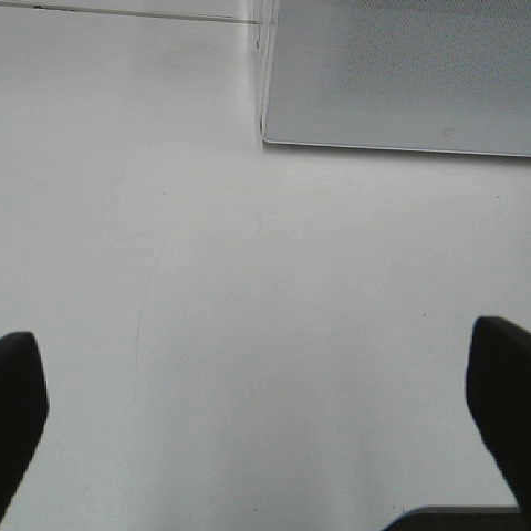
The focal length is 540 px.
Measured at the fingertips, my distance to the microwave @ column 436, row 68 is 0.42 meters.
